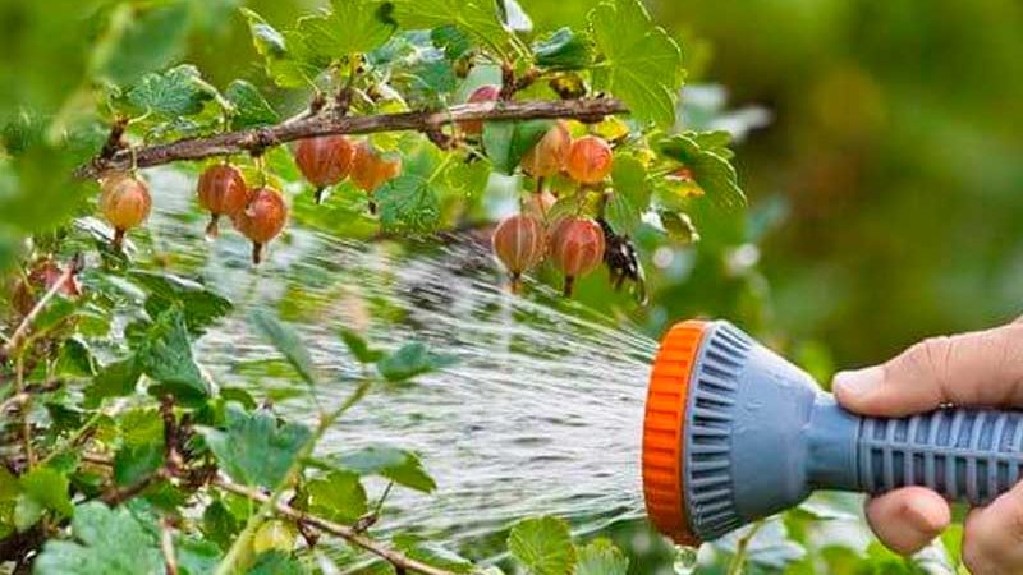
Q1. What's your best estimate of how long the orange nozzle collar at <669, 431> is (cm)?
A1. 7

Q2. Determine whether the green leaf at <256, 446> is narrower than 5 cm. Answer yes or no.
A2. yes

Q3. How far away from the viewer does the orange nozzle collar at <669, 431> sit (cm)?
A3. 129

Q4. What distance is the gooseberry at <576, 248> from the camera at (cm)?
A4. 131

